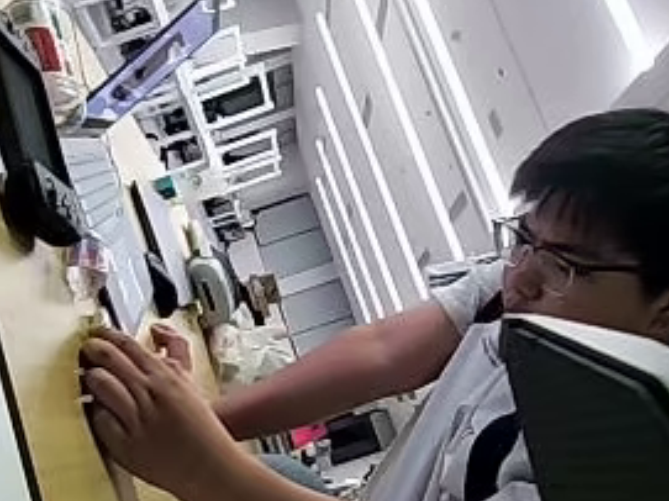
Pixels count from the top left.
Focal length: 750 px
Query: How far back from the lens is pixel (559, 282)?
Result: 78.7cm
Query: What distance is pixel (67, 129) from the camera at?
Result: 73.4cm
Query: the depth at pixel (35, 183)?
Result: 55.8cm
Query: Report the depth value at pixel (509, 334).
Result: 10.4cm
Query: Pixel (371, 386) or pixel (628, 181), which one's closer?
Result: pixel (628, 181)
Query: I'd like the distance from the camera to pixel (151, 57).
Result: 83.1cm
